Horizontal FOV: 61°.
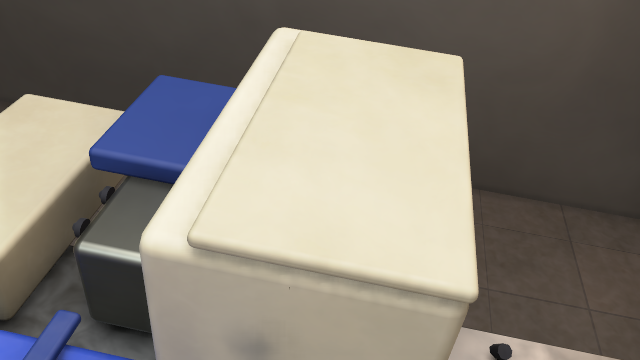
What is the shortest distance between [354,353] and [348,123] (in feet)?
0.83

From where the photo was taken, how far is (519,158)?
232.1 centimetres

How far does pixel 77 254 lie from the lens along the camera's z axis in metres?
0.71

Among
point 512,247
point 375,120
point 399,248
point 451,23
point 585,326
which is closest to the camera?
point 399,248

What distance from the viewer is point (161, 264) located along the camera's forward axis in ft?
1.59

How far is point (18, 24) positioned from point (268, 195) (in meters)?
2.36

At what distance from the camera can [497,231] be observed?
223.8cm

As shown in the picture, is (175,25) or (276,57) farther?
(175,25)

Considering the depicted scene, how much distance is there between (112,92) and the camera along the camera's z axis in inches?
98.32

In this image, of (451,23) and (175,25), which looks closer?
(451,23)

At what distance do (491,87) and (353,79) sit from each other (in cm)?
159.4

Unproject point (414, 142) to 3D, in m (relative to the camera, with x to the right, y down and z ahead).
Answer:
(0.105, -0.042, 0.605)

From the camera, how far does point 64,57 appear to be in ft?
7.97

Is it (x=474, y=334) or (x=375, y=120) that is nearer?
(x=375, y=120)

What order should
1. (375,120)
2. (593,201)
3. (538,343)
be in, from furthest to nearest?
(593,201), (538,343), (375,120)

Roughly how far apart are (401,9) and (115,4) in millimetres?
1164

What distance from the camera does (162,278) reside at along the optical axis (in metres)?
0.50

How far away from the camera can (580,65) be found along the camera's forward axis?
6.689 feet

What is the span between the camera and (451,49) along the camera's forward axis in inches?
82.33

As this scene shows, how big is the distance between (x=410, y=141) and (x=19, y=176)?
62.8 centimetres

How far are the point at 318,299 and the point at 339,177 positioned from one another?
127 millimetres

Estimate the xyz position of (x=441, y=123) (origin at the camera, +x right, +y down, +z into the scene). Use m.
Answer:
(0.144, -0.067, 0.644)

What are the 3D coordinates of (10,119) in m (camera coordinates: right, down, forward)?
(-0.556, -0.109, 0.977)
